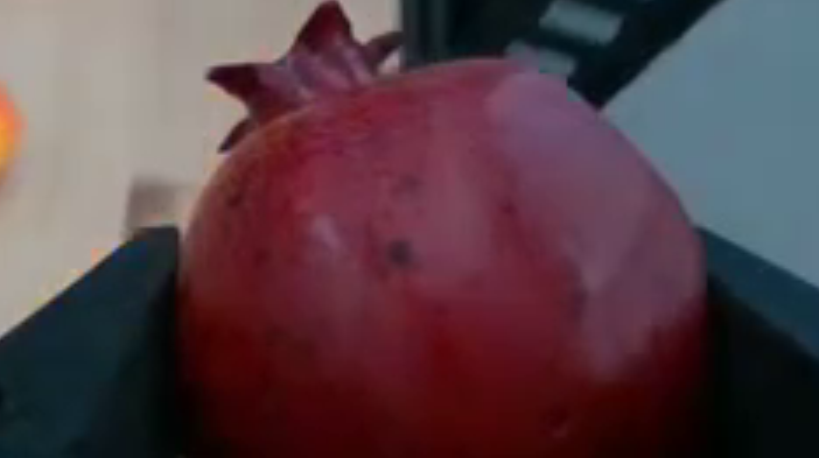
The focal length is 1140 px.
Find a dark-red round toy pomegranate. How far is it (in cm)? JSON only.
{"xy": [442, 253], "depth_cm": 8.5}
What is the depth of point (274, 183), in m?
0.092
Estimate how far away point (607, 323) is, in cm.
8.6
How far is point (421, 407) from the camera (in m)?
0.083
